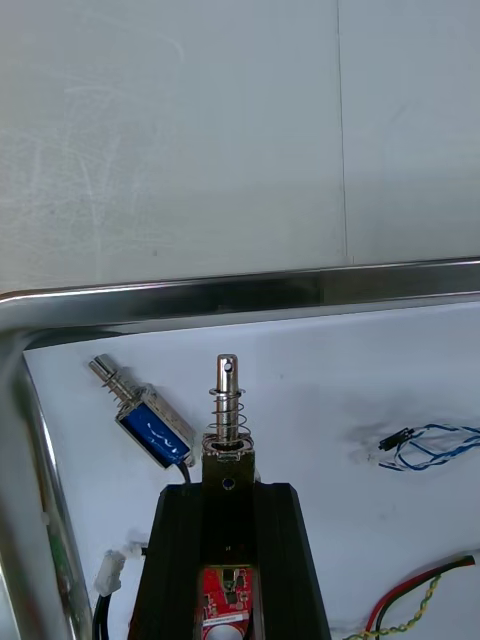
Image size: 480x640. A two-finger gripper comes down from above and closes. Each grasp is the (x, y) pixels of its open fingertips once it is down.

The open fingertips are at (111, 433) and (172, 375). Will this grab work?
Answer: Yes

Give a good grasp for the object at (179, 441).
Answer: [[116, 439], [184, 383]]

